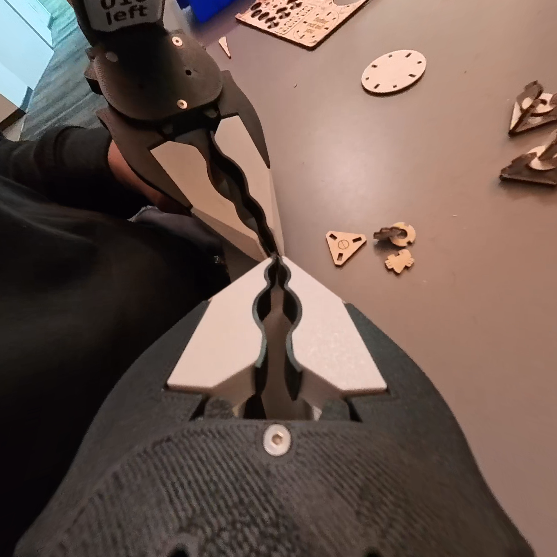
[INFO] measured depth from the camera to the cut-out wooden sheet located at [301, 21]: 29.1 cm
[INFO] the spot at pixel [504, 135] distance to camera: 16.4 cm
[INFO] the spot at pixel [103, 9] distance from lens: 11.8 cm
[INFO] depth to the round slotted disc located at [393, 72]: 21.4 cm
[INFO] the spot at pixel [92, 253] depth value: 17.7 cm
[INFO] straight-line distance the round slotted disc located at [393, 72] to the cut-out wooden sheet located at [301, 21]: 17.0 cm
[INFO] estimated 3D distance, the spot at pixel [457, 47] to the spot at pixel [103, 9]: 26.7 cm
